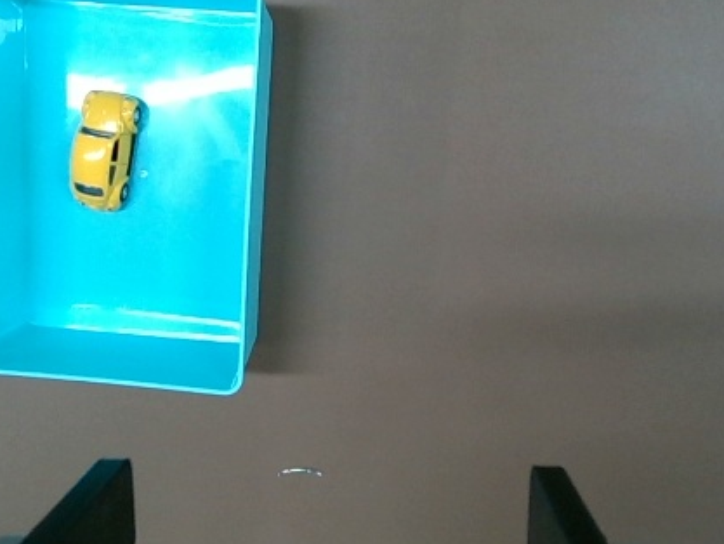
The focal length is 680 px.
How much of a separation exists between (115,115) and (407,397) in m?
0.366

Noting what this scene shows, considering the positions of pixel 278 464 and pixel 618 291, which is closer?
pixel 618 291

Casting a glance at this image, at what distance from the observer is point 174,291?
63.6cm

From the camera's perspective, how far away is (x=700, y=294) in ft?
2.009

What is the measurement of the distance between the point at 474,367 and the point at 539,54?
290 mm

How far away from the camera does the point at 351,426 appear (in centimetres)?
65.3

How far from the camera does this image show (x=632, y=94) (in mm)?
580

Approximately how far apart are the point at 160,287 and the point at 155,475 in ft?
0.623

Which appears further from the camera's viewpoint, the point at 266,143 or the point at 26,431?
the point at 26,431

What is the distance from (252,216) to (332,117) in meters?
0.122

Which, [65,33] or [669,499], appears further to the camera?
[669,499]

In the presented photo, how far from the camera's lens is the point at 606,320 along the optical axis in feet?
2.039

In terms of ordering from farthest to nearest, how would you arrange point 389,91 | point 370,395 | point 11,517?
point 11,517 > point 370,395 > point 389,91

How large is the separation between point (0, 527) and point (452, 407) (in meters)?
0.472

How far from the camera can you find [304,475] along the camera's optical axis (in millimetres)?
666

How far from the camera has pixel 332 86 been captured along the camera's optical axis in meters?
0.591

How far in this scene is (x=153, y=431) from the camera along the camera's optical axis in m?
0.664

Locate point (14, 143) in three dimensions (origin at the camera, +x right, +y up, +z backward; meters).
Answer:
(-0.310, 0.115, -0.600)

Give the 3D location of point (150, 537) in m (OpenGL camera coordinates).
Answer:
(-0.212, -0.267, -0.686)

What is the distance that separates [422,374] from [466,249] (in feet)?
0.413

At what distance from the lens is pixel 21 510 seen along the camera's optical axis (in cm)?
68.7

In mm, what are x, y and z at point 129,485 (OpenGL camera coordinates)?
(-52, -48, -152)

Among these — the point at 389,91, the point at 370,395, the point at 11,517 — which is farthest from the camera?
the point at 11,517
